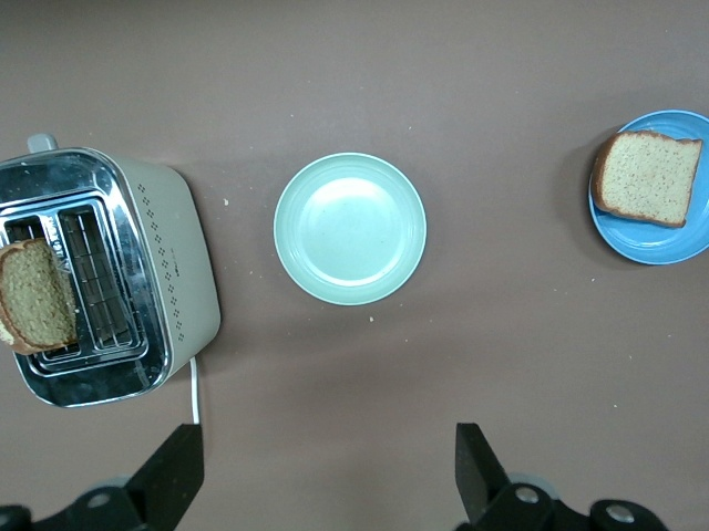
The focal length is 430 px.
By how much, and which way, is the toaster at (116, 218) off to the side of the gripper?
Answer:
Left: 8.5in.
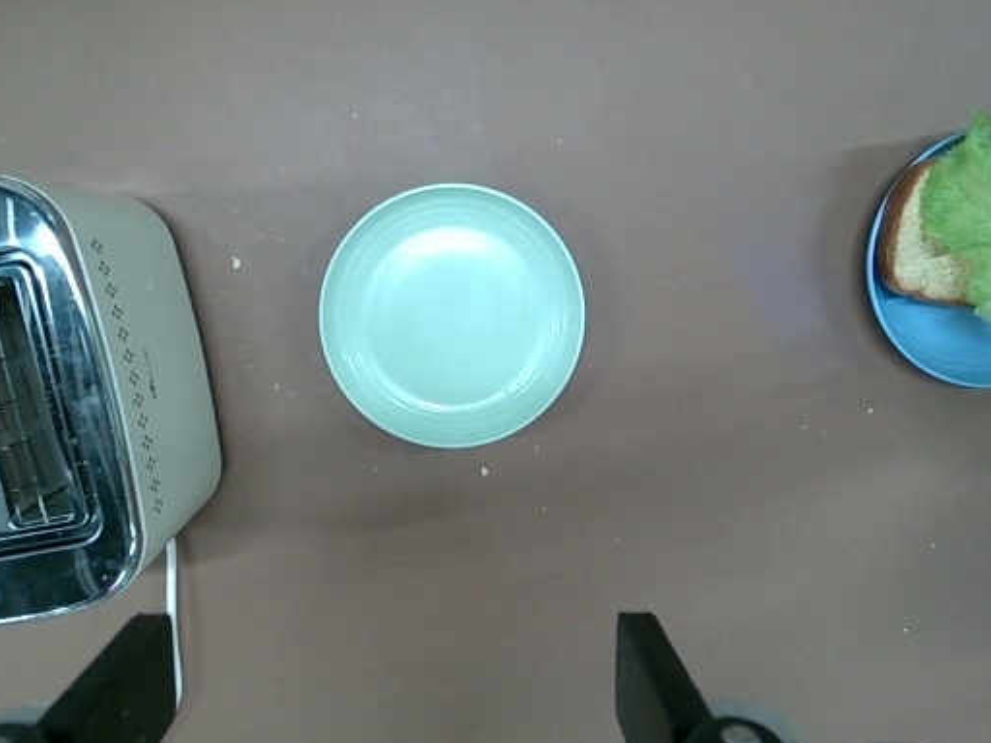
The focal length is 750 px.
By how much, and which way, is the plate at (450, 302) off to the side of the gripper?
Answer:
Right: 0.5in.
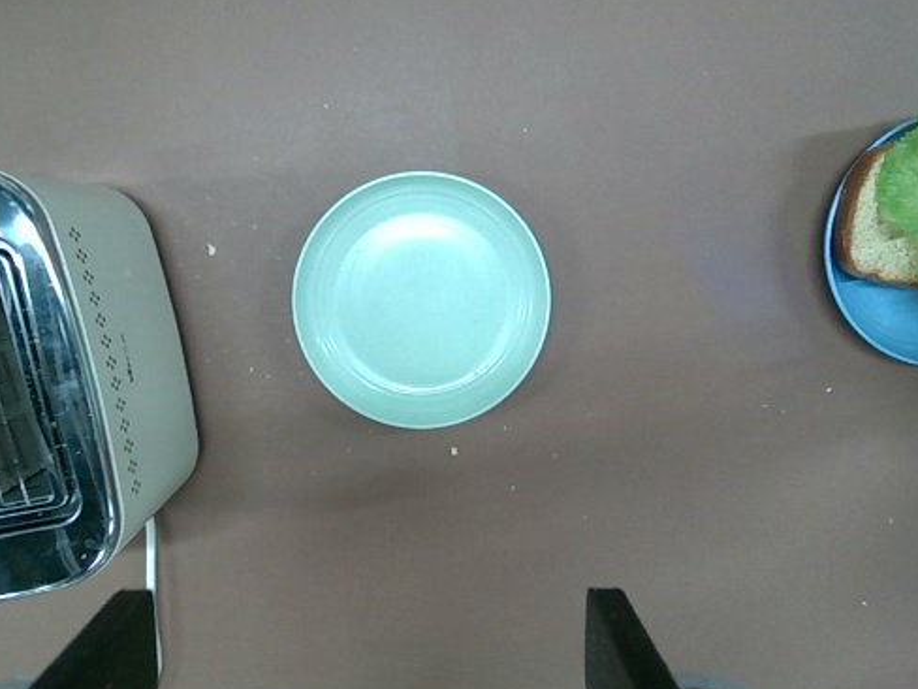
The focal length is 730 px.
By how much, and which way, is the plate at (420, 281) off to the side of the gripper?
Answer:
Right: 0.4in.
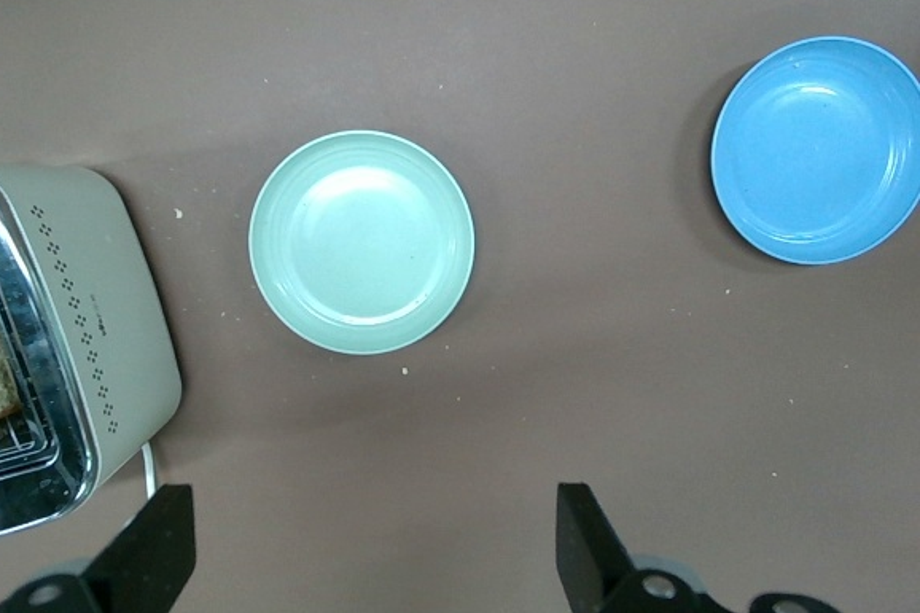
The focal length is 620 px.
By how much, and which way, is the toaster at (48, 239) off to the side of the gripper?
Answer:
Left: 9.5in.
